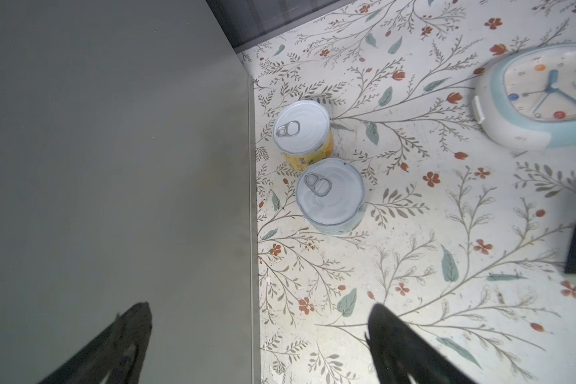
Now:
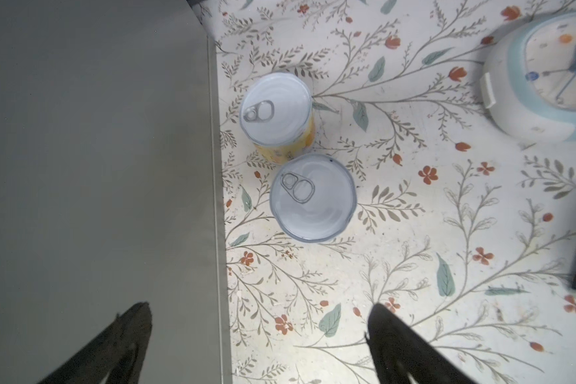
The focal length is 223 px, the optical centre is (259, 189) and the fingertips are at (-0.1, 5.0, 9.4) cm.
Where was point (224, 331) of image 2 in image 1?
[255, 311]
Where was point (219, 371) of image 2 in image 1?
[249, 347]
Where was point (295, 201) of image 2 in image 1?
[316, 195]
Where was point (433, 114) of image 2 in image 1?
[434, 130]
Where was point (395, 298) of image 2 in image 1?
[404, 283]
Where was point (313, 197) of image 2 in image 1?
[330, 192]
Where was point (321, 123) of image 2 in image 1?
[339, 139]
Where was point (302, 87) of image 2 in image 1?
[323, 110]
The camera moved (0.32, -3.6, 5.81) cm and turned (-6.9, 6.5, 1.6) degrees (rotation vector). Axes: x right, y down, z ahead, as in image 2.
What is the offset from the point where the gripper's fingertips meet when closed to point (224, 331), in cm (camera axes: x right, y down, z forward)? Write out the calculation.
In image 1: (255, 311)
Lens distortion: small
Without the rotation = (255, 311) rotated by (6.9, -6.5, -1.6) degrees = (233, 279)
Shift in y = 279 - 331 = -52 px
Pixels from centre = 279 - 189 = 90 px
Depth = (focal length * move down - pixels from centre * move ahead) / shift = (223 * (-3.6) - 90 * 5.81) / (-52) = (-802.8 - 522.9) / (-52) = -1325.7 / (-52) = 25.5 cm
Right of the camera ~ -4.0 cm
Down from the camera ~ 15.2 cm
Offset = (right, down, depth) - fingertips = (-4.0, 15.2, 25.5) - (-0.1, 5.0, 9.4) = (-3.9, 10.2, 16.1) cm
Between the fingers? no
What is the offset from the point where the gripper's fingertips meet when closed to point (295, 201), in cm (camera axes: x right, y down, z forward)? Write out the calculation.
In image 1: (316, 195)
Lens distortion: small
Without the rotation = (316, 195) rotated by (6.9, -6.5, -1.6) degrees = (290, 167)
Shift in y = 167 - 201 = -34 px
Pixels from centre = 167 - 189 = -22 px
Depth = (focal length * move down - pixels from centre * move ahead) / shift = (223 * (-3.6) - (-22) * 5.81) / (-34) = (-802.8 - (-127.82)) / (-34) = -674.98 / (-34) = 19.9 cm
Right of the camera = (x - centre x) * depth / focal length = (295 - 259) * 19.9 / 223 = 3.2 cm
Down from the camera = (y - centre y) * depth / focal length = (201 - 189) * 19.9 / 223 = 1.1 cm
Offset = (right, down, depth) - fingertips = (3.2, 1.1, 19.9) - (-0.1, 5.0, 9.4) = (3.3, -3.9, 10.5) cm
Between the fingers? no
